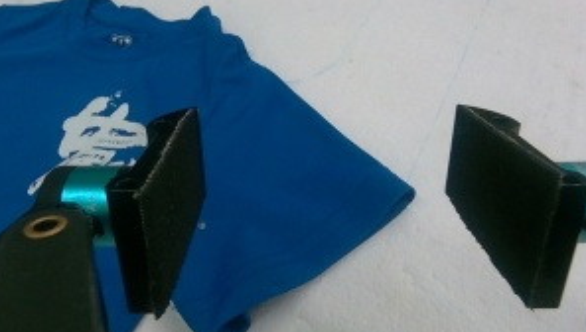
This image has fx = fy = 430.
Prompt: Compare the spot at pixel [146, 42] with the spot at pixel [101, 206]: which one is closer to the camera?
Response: The spot at pixel [101, 206].

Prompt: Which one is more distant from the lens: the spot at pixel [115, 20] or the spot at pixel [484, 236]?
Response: The spot at pixel [115, 20].

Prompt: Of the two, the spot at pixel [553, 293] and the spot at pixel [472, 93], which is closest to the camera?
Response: The spot at pixel [553, 293].

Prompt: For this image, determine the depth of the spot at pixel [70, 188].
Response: Around 0.079 metres.

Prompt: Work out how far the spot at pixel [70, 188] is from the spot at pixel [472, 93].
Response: Around 0.221 metres.

